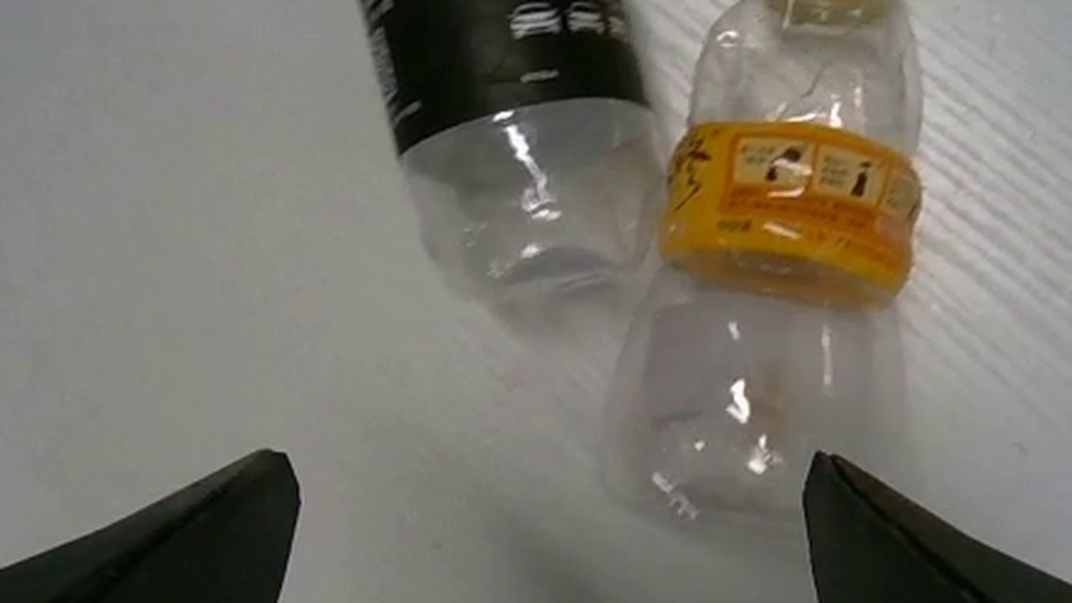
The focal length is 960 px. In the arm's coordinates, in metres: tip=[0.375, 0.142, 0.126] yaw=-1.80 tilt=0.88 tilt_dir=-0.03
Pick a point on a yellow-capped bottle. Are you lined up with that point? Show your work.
Yellow-capped bottle: at (783, 234)
Where the gripper would land if it went straight down: (659, 420)
Error right in the image: about 0.034 m
Error up in the image: about 0.043 m
Image right, in the arm's axes = (cos(yaw), sin(yaw)) = (cos(-1.80), sin(-1.80)) = (-0.227, -0.974)
Image up, in the arm's axes = (-sin(yaw), cos(yaw)) = (0.974, -0.227)
Move = error right * image right + error up * image up = 0.034 * (-0.227, -0.974) + 0.043 * (0.974, -0.227) = (0.034, -0.043) m
New position = tip + move = (0.375, 0.142) + (0.034, -0.043) = (0.409, 0.099) m
Length of the move = sqrt(0.034^2 + (-0.043)^2) = 0.055 m
Lined up (within 0.02 m)? 0.055 >= 0.02, so no
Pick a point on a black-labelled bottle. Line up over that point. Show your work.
Black-labelled bottle: at (506, 76)
Where the gripper would land if it went straight down: (659, 420)
Error right in the image: about -0.023 m
Error up in the image: about 0.076 m
Image right, in the arm's axes = (cos(yaw), sin(yaw)) = (cos(-1.80), sin(-1.80)) = (-0.227, -0.974)
Image up, in the arm's axes = (-sin(yaw), cos(yaw)) = (0.974, -0.227)
Move = error right * image right + error up * image up = -0.023 * (-0.227, -0.974) + 0.076 * (0.974, -0.227) = (0.079, 0.005) m
New position = tip + move = (0.375, 0.142) + (0.079, 0.005) = (0.454, 0.147) m
Length of the move = sqrt(0.079^2 + 0.005^2) = 0.079 m
Already lined up (within 0.02 m)? 0.079 >= 0.02, so no
